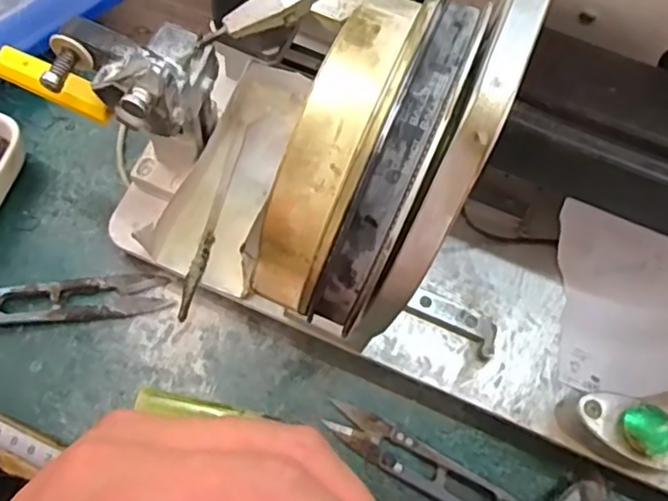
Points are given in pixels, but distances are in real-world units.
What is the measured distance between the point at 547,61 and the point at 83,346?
0.271m

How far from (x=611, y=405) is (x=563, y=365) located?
0.116 ft

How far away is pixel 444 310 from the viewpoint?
0.340m

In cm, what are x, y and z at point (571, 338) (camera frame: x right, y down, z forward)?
(12.2, 4.4, 35.0)

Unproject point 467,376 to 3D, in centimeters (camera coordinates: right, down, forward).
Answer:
(6.6, 6.3, 33.7)

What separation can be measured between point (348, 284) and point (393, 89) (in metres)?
0.058

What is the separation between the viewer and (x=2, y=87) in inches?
14.84

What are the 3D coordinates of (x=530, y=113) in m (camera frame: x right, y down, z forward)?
(0.084, -0.060, 0.281)

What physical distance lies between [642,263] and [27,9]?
37.8 cm

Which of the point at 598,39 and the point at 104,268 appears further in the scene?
the point at 104,268

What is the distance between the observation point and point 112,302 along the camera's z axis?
1.135 ft

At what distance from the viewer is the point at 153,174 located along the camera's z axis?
0.346 metres

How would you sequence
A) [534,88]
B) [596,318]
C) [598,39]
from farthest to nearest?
[596,318] → [598,39] → [534,88]

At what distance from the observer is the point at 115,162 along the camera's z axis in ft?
1.222

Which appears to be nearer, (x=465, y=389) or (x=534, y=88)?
(x=534, y=88)

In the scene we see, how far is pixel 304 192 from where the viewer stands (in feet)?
0.617

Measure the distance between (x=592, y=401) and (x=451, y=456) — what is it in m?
0.076

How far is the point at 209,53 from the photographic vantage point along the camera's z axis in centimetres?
28.0

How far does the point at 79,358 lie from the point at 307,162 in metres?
0.217

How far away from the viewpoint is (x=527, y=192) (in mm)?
378

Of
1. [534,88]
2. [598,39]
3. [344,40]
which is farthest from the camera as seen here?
[598,39]

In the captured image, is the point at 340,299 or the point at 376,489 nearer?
the point at 340,299

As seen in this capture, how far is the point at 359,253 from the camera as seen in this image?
0.183m
